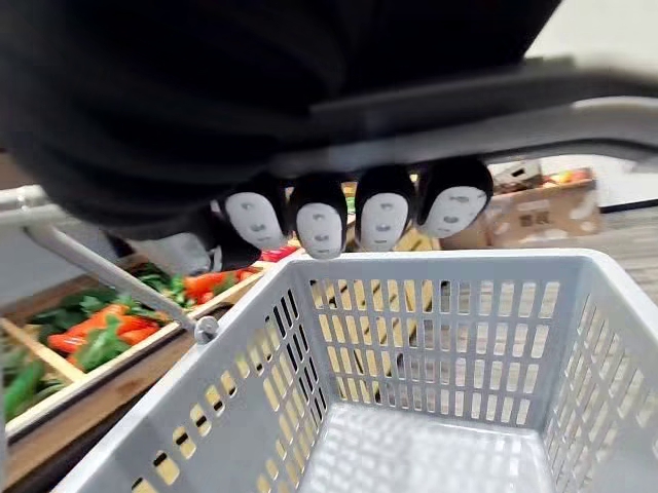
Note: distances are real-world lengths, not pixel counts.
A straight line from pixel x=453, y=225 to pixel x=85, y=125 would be 8.4 cm long.
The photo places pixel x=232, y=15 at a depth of 4.2 cm.
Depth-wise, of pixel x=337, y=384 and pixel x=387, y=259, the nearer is pixel x=387, y=259.
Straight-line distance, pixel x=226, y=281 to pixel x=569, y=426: 61.1 cm.
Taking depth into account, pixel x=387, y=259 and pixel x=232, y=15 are 26.6 cm apart.
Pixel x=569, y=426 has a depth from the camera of 23.0 cm.
